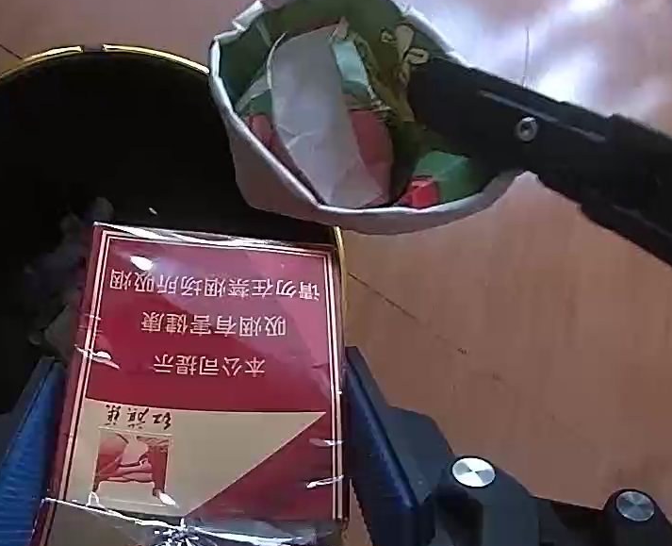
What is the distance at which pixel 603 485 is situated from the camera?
0.889 m

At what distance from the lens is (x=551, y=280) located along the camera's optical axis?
89.8cm

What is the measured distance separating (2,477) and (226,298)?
0.184 ft

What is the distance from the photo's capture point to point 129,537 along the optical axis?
0.283 feet

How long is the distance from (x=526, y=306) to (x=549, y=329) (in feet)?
0.214

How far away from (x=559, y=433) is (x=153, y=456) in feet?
2.838

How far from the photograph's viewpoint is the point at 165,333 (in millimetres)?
106

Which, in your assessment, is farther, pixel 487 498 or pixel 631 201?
pixel 631 201

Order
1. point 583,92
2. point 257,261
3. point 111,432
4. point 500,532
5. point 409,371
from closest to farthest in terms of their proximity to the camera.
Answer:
1. point 500,532
2. point 111,432
3. point 257,261
4. point 409,371
5. point 583,92

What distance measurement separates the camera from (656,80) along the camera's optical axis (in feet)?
4.786

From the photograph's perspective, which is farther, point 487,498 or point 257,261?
point 257,261

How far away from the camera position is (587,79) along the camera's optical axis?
1.168 m

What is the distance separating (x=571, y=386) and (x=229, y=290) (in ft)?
2.895

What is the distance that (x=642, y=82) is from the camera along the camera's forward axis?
1379mm

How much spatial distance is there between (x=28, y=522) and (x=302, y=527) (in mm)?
46

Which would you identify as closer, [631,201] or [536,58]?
[631,201]

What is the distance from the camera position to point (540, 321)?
0.860 metres

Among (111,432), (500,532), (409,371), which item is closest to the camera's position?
(500,532)

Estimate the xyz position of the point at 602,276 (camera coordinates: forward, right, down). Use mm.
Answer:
(993, 496, 16)

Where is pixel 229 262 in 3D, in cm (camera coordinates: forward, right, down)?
(11.8, -2.2, -0.2)

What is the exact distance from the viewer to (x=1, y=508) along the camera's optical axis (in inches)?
2.70

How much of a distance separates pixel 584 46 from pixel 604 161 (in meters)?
1.306

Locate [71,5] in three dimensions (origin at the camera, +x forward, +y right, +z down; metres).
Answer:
(0.550, -0.286, -0.301)
